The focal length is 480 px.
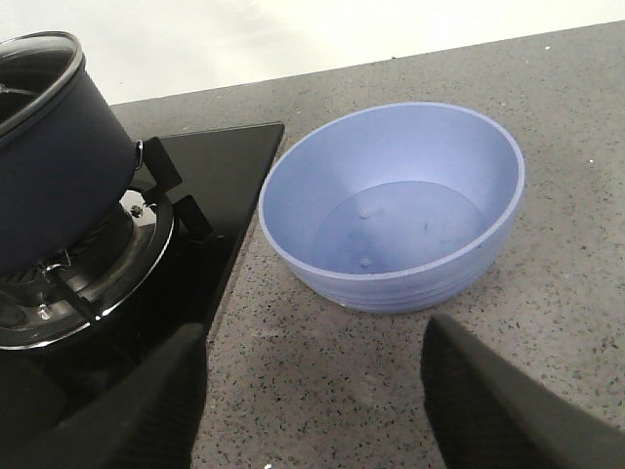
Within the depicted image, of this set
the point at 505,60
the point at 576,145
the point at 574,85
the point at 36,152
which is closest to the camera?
the point at 36,152

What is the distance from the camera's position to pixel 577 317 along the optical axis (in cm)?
25.8

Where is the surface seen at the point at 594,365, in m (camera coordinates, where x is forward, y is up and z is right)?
(0.238, -0.070, 0.137)

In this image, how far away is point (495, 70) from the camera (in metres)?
0.45

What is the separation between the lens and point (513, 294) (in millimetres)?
277

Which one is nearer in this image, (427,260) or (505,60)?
(427,260)

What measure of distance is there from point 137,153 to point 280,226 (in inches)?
6.19

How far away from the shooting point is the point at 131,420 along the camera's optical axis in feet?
0.24

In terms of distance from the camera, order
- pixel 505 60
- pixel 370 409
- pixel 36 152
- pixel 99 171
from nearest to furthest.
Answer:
pixel 370 409, pixel 36 152, pixel 99 171, pixel 505 60

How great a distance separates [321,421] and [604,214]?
0.700 feet

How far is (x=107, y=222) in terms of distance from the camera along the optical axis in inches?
14.39

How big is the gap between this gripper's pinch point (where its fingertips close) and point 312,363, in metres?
0.17

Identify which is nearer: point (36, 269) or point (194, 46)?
point (36, 269)

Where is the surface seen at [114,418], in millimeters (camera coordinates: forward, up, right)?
(74, -30, -31)

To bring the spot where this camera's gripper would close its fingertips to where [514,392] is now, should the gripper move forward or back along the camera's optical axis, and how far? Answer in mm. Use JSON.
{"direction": "back", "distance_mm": 38}

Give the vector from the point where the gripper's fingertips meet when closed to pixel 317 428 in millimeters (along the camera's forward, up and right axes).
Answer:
(135, -75, 0)

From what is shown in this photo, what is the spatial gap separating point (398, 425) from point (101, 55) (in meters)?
0.53

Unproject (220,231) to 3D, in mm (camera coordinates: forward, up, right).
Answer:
(378, -5, -76)

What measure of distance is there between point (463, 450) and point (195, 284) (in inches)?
10.90

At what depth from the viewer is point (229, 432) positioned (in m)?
0.26

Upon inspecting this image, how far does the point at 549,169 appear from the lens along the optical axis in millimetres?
339

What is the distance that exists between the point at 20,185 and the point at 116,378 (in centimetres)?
13.1

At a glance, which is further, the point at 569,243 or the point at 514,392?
the point at 569,243

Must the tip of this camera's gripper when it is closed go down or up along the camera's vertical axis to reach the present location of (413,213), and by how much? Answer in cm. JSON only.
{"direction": "up", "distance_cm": 3.9}

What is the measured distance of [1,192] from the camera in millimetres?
270

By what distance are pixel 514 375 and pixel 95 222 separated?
0.30 meters

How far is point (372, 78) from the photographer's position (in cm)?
49.5
